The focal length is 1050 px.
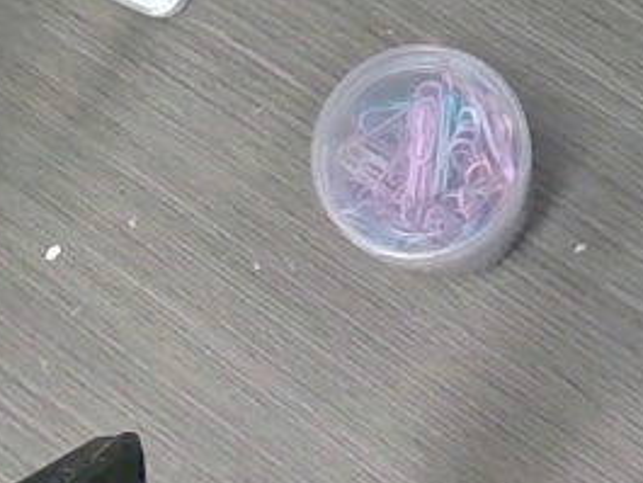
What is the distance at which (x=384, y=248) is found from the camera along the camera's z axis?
286 millimetres

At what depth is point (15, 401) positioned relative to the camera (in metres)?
0.357

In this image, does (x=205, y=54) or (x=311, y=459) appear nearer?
(x=311, y=459)

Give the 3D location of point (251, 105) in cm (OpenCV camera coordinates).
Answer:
(-2.2, -4.4, 35.4)

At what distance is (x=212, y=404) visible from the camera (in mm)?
342

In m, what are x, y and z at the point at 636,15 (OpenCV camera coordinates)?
(0.100, -0.071, 0.331)

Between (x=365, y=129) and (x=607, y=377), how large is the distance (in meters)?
0.107

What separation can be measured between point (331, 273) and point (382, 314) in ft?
0.070

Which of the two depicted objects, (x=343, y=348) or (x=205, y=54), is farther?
(x=205, y=54)

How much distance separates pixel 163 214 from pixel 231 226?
24 mm

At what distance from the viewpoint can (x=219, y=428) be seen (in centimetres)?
34.1

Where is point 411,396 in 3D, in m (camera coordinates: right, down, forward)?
(0.029, 0.049, 0.329)

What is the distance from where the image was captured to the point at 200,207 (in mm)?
353

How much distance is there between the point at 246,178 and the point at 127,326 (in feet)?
0.205

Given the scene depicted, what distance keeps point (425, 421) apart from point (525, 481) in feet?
0.119

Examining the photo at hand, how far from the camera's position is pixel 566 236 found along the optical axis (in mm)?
326

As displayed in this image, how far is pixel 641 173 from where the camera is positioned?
324mm

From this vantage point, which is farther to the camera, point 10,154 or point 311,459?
point 10,154

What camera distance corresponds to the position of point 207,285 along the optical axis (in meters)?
0.348

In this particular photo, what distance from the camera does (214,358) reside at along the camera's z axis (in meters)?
0.344

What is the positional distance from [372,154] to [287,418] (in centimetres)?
9.4
